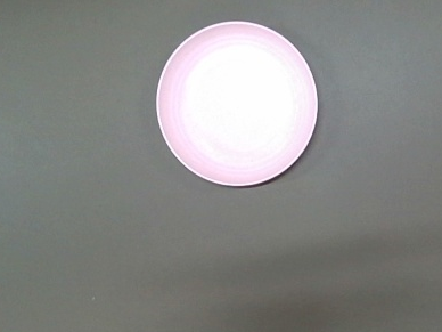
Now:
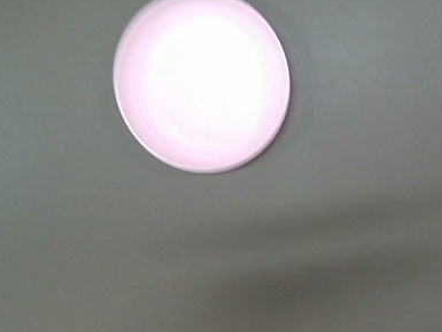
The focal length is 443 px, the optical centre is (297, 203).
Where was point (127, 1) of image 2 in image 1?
[170, 30]
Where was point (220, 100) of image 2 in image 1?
[252, 121]
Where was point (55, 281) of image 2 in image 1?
[90, 287]
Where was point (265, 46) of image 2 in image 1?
[296, 72]
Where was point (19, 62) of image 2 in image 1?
[70, 83]
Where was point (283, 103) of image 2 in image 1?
[311, 125]
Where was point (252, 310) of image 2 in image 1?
[275, 320]
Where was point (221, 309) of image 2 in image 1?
[246, 318]
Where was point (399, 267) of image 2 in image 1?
[417, 281]
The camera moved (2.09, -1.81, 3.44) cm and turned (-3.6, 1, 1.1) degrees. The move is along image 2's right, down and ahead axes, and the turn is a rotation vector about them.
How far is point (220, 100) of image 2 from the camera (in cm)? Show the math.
Same point in image 1: (252, 121)
Lens distortion: small
Without the rotation = (252, 121) rotated by (3.6, -1, -1.1) degrees = (242, 93)
Shift in x = 242 - 220 = 22 px
Pixels from centre = 242 - 297 = -55 px
Depth = (focal length · move right - pixels from centre · move ahead) / shift = (443 · 2.09 - (-55) · 3.44) / 22 = (925.87 - (-189.2)) / 22 = 1115.07 / 22 = 50.7 cm
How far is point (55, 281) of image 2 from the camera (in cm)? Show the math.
Same point in image 1: (90, 287)
Lens distortion: small
Without the rotation = (90, 287) rotated by (3.6, -1, -1.1) degrees = (84, 263)
Shift in x = 84 - 55 = 29 px
Pixels from centre = 84 - 297 = -213 px
Depth = (focal length · move right - pixels from centre · move ahead) / shift = (443 · 2.09 - (-213) · 3.44) / 29 = (925.87 - (-732.72)) / 29 = 1658.59 / 29 = 57.2 cm
